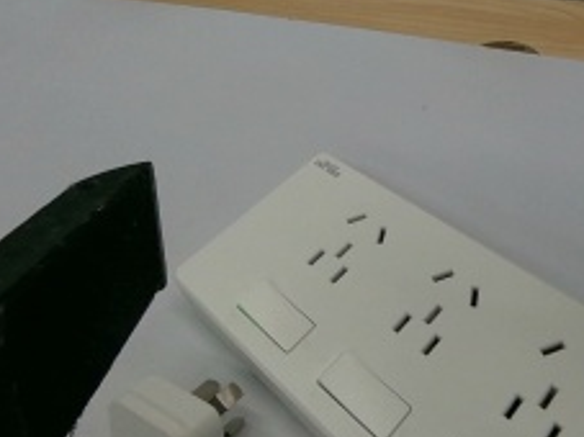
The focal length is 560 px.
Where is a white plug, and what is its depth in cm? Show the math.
Position in the image: (163, 420)
Opposite edges: (111, 415), (222, 415)
Apparent span = 222 − 111 = 111 px
Actual span ≈ 3.5 cm
Depth = focal length × actual span / apparent span = 560 × 3.5 / 111 = 17.7 cm
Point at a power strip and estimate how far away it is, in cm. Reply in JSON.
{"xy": [425, 353], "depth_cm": 18.2}
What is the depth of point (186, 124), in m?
0.326
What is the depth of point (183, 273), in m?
0.220
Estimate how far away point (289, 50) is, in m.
0.367
